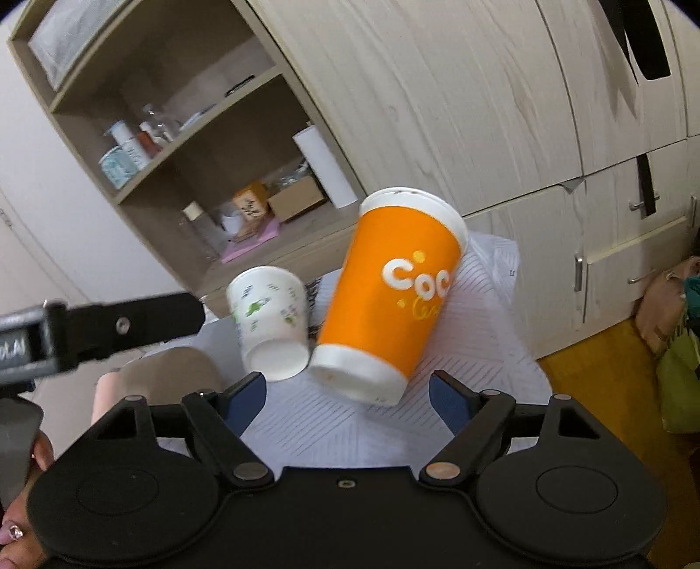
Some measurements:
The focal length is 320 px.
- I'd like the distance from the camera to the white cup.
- about 24.3 centimeters
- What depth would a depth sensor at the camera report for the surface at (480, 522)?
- about 4.2 centimeters
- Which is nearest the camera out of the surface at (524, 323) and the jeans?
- not in view
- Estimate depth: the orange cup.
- about 18.6 centimeters
